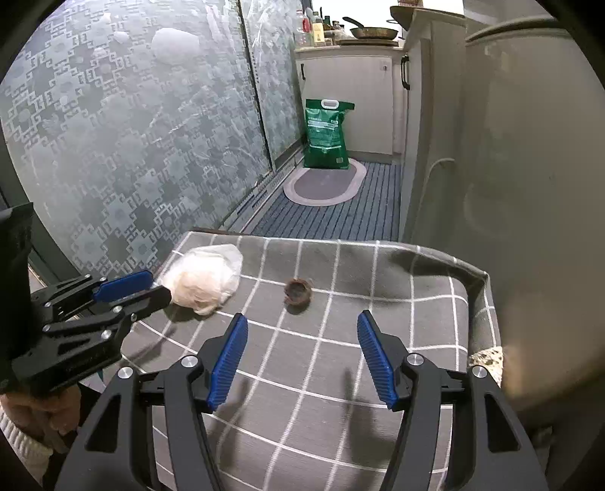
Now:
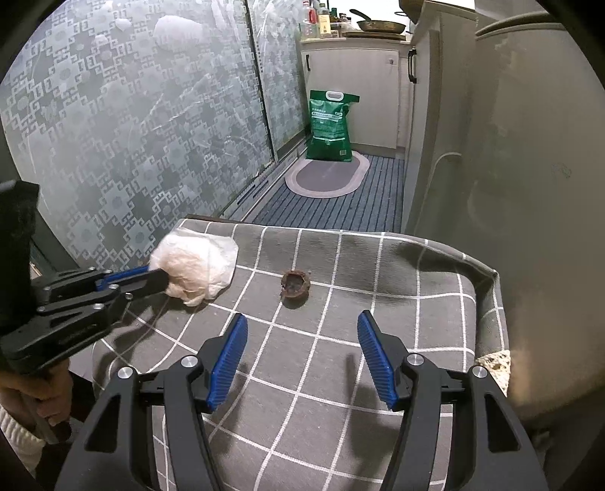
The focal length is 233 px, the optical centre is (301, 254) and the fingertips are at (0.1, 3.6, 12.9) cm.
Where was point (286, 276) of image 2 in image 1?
[289, 284]
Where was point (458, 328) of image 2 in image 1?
[450, 327]
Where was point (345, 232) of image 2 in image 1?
[343, 241]
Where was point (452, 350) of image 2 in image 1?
[445, 348]
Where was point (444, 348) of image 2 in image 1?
[437, 346]
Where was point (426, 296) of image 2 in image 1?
[420, 299]
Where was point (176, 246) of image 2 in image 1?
[184, 259]
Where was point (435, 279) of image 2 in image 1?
[428, 283]
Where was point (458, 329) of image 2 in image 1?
[451, 328]
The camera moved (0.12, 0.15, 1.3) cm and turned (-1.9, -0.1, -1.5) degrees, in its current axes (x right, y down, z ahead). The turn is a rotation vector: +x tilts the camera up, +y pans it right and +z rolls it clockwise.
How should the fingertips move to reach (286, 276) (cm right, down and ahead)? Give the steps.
Same point in image 1: (289, 284)
Lens distortion: small
Without the rotation = (289, 284) rotated by (1.9, 0.1, 1.5) degrees = (289, 276)
Parallax in x = 289 - 286 = 3 px, too small to triangulate
Estimated depth: about 16.8 cm
Right of the camera = (x - centre x) * depth / focal length = (286 - 301) * 16.8 / 233 = -1.1 cm
Down from the camera = (y - centre y) * depth / focal length = (276 - 254) * 16.8 / 233 = 1.6 cm
From the fingertips = (right, down, depth) - fingertips = (-1.1, 1.6, 16.8) - (0.1, 3.6, 12.9) = (-1.2, -2.0, 3.9) cm
Would the fingertips close on that exact spot? no
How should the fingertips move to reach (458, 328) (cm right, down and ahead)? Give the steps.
Same point in image 1: (450, 327)
Lens distortion: too large to triangulate
Estimated depth: about 11.7 cm
Right of the camera: about 9.9 cm
Down from the camera: about 4.6 cm
From the fingertips = (right, down, depth) - fingertips = (9.9, 4.6, 11.7) - (0.1, 3.6, 12.9) = (9.8, 1.0, -1.2) cm
Would the fingertips close on that exact spot? no
